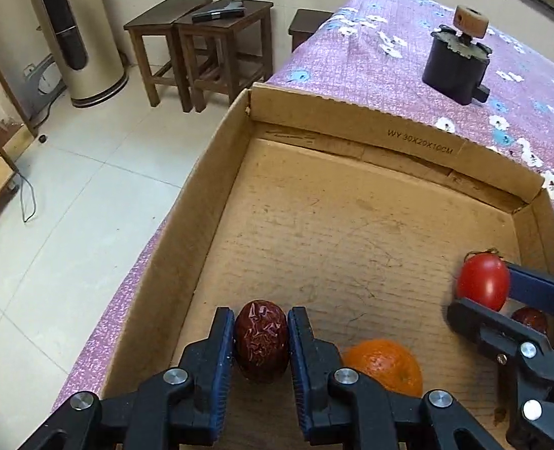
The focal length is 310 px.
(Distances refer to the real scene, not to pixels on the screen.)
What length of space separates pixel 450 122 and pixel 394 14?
268 mm

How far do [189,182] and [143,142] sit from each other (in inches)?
52.29

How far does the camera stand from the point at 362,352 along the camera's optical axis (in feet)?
0.324

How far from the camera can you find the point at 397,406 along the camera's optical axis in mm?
69

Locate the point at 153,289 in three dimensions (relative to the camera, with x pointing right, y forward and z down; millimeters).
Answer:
(-45, 105, 23)

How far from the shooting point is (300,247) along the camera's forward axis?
147mm

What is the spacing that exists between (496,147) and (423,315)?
17.8 centimetres

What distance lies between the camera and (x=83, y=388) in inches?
4.45

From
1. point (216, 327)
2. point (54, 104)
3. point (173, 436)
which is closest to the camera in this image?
point (173, 436)

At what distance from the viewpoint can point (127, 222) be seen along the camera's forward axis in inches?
41.31

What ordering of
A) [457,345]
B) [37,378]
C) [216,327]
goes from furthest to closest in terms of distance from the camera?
1. [37,378]
2. [457,345]
3. [216,327]

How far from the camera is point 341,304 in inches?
5.27

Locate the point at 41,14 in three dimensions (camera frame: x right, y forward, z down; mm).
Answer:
(-1123, 930, -1057)

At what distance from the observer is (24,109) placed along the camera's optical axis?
1.267 m

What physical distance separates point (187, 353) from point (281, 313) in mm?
40

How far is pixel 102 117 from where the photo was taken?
1379 millimetres

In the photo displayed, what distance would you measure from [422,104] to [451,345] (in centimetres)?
18.8

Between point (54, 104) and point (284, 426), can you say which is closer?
point (284, 426)

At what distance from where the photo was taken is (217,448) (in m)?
0.098

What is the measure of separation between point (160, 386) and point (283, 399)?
58 mm

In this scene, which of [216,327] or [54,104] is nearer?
[216,327]

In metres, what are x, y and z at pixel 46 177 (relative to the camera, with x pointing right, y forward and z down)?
(-1.072, 1.165, -0.235)

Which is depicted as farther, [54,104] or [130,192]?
[54,104]
